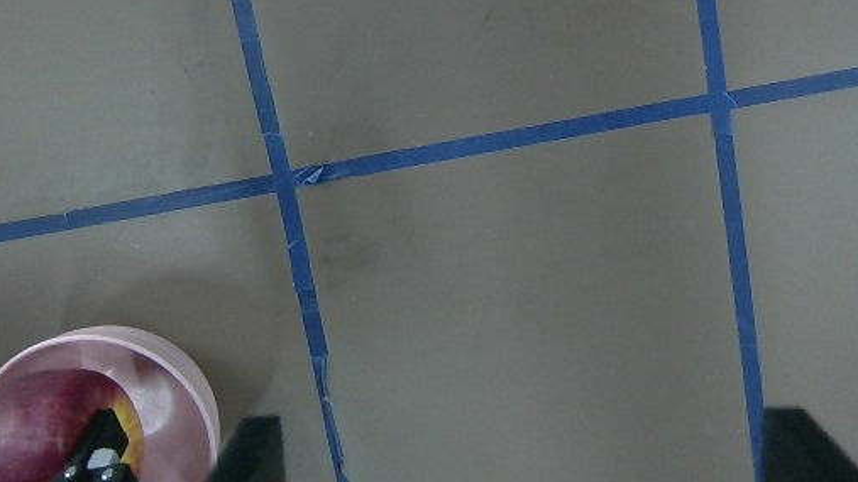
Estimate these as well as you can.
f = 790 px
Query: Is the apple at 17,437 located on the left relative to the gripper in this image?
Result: Yes
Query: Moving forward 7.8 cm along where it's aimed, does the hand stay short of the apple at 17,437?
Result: Yes
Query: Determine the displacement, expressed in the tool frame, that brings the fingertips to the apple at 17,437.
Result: 19.9 cm left / 8.1 cm down / 15.9 cm forward
